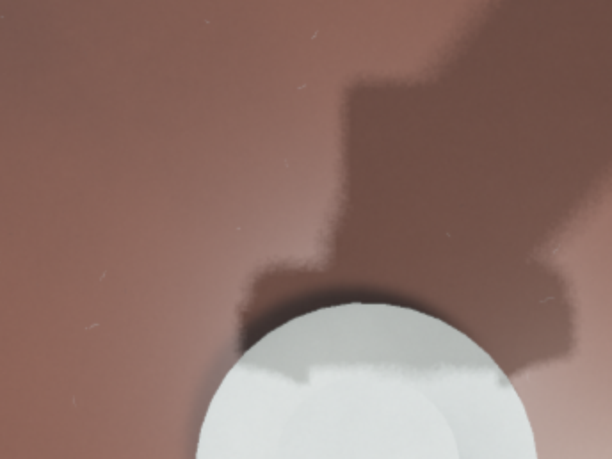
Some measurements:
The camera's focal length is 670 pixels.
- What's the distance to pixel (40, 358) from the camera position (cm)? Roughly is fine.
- About 33 cm.
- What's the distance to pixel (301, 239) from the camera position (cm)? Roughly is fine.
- About 32 cm.
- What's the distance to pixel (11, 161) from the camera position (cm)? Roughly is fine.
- About 35 cm.
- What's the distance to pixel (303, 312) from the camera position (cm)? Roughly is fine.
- About 32 cm.
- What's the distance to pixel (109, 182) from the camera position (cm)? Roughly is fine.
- About 34 cm.
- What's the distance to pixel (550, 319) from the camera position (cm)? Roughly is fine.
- About 30 cm.
